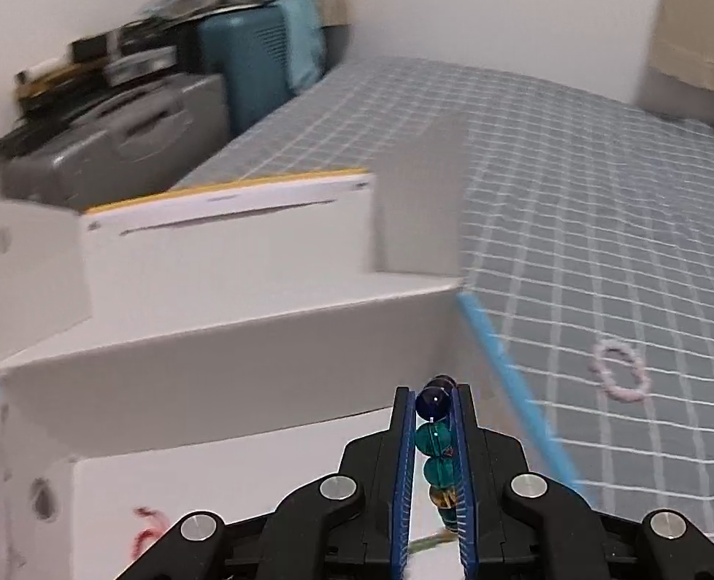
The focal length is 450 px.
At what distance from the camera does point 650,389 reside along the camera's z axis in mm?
358

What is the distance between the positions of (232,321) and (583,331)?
0.352m

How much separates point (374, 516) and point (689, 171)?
1.065 metres

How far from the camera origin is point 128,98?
697 millimetres

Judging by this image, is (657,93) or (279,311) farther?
(657,93)

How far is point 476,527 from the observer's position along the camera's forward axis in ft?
0.220

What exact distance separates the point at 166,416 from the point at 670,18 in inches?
49.17

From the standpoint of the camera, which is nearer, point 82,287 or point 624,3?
point 82,287

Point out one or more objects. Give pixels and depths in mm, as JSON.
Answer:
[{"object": "open white cardboard box", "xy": [230, 329], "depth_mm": 262}]

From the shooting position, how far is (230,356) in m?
0.276

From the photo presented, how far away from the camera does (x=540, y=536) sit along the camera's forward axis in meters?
0.061

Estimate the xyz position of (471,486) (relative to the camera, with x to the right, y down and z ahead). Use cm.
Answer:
(2.1, 3.7, 7.7)

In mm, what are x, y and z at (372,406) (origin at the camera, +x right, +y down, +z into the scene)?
(11, 92, 348)

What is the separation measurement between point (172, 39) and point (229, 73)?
15.3 centimetres

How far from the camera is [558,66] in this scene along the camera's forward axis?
3.321ft

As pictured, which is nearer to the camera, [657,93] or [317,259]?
[317,259]

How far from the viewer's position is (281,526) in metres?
0.067

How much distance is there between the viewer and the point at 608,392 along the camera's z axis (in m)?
0.360
